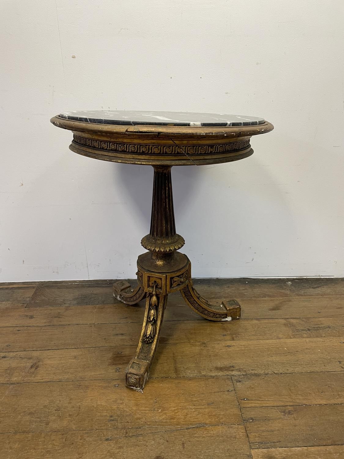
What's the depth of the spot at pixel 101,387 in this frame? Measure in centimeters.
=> 135.4 centimeters
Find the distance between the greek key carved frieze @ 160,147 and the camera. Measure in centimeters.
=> 110.1 centimeters
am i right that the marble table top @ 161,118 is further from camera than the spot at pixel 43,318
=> no
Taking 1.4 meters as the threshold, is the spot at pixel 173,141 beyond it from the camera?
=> no
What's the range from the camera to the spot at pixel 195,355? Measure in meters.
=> 1.495 meters
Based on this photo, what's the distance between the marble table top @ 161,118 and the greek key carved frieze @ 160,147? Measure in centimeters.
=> 9.4 centimeters
